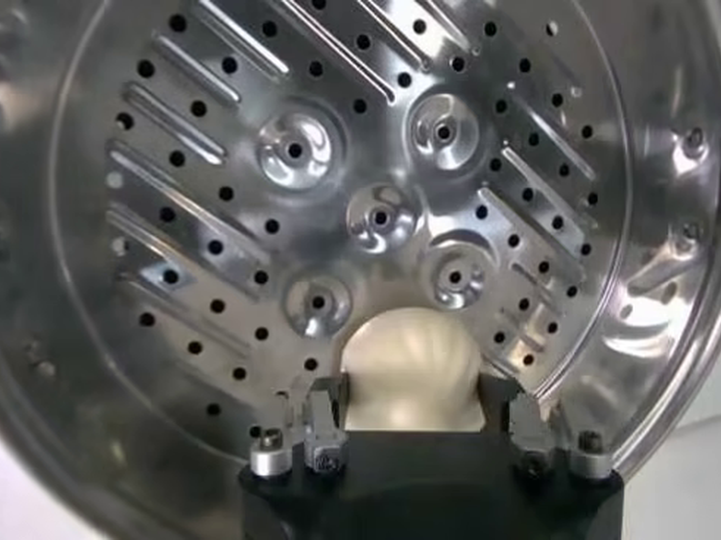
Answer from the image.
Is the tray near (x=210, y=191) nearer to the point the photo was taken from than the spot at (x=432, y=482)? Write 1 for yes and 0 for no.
0

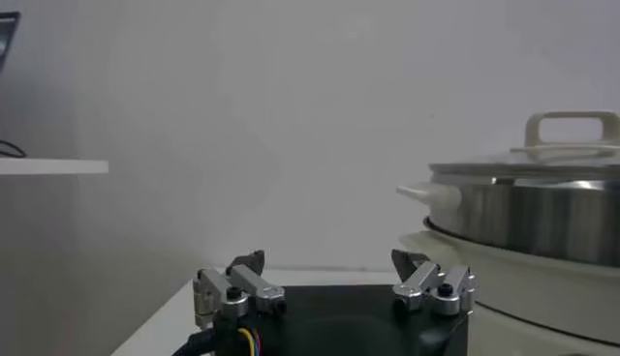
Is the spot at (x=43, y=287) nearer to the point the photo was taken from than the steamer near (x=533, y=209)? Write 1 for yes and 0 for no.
0

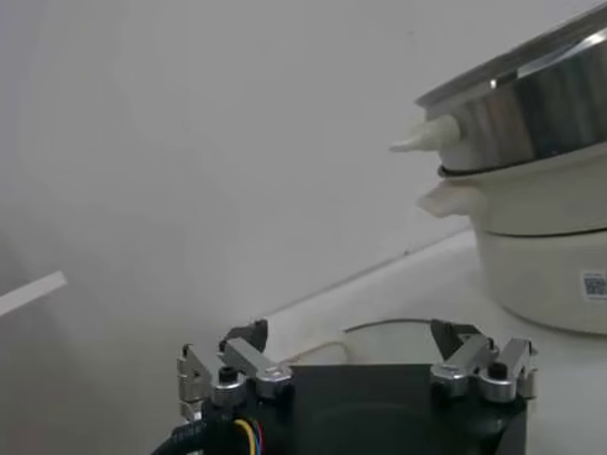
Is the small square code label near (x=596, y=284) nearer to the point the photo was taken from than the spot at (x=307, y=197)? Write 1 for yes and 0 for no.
1

